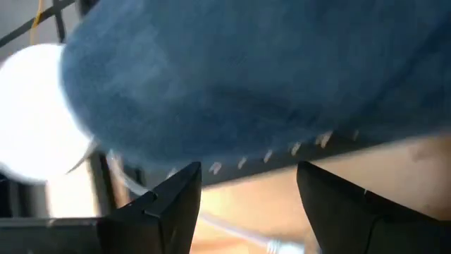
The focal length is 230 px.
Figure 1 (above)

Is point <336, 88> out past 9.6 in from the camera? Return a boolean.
false
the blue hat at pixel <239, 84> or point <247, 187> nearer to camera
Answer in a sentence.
Of the two, the blue hat at pixel <239, 84> and point <247, 187>, the one nearest the camera is the blue hat at pixel <239, 84>.
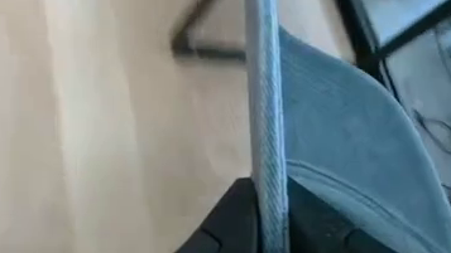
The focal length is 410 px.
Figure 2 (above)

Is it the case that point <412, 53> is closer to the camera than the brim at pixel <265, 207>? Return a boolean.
false
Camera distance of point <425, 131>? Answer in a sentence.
Point <425, 131> appears at a camera distance of 79.4 in.
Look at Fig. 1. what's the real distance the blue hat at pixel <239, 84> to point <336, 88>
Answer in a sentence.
The segment joining the blue hat at pixel <239, 84> and point <336, 88> has a length of 2.0 in.
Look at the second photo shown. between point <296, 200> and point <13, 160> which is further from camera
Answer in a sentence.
Checking point <296, 200> against point <13, 160>, the farther from the camera turns out to be point <13, 160>.
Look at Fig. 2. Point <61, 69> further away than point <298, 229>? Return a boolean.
true
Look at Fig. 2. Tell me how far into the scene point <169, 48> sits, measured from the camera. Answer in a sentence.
In camera coordinates, point <169, 48> has a depth of 11.8 in.
